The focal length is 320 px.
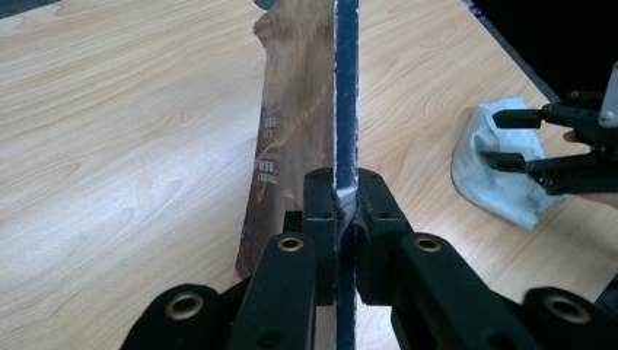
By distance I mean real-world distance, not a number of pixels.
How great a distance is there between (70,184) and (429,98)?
396mm

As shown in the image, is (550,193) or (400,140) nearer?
(550,193)

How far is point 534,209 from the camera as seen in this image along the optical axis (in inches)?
13.83

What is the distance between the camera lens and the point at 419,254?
0.068m

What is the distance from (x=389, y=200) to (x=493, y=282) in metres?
0.325

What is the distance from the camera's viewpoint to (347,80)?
3.65 inches

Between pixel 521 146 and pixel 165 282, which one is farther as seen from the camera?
pixel 521 146

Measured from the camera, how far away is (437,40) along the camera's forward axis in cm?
42.3

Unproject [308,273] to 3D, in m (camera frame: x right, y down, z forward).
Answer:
(0.000, 0.020, 0.063)

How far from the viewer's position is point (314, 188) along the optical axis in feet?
0.305

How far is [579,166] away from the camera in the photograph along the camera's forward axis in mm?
264

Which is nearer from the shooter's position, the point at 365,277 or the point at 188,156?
the point at 365,277

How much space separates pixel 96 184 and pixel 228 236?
0.129 m

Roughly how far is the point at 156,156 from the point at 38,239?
117 mm

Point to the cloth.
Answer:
(502, 175)

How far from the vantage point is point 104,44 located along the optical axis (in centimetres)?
32.9

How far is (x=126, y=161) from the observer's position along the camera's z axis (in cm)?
29.9

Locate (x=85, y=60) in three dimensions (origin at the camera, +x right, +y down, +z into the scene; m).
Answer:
(-0.228, -0.117, 0.320)
